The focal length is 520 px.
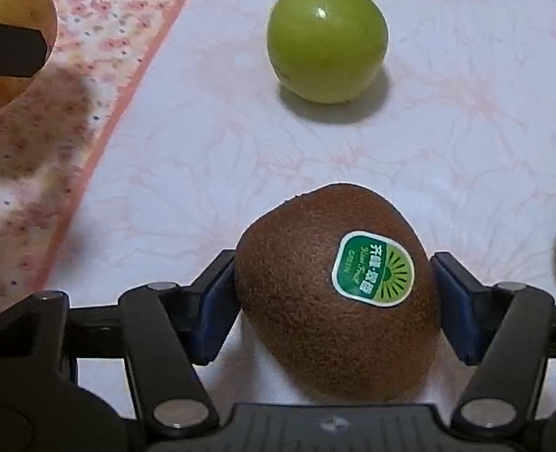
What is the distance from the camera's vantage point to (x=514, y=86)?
0.226 metres

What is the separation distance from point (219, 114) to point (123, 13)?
4.03 inches

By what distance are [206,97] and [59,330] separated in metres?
0.171

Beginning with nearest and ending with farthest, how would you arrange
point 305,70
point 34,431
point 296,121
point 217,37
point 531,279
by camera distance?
point 34,431 < point 531,279 < point 305,70 < point 296,121 < point 217,37

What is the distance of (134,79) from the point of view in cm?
24.5

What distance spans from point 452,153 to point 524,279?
0.063 metres

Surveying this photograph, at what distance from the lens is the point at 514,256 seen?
0.187 metres

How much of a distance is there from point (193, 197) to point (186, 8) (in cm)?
12.3

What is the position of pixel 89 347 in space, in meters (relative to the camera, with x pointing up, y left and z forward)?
(-0.024, 0.037, 0.096)

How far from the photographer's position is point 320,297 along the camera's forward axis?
116 millimetres

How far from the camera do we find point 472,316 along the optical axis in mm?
103

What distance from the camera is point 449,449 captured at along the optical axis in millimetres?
54

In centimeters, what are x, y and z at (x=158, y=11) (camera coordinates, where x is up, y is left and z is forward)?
(11.7, 6.9, 27.0)

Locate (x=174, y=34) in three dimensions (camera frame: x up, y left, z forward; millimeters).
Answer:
(99, 56, 259)

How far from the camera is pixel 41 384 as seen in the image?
6.5cm

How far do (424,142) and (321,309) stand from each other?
0.408ft

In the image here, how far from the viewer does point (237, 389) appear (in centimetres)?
17.3

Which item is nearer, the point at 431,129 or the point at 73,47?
the point at 431,129

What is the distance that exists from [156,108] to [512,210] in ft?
0.535

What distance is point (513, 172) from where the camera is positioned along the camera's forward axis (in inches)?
8.03

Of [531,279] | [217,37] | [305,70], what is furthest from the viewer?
[217,37]

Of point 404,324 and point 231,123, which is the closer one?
point 404,324

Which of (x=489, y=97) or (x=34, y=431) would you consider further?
(x=489, y=97)
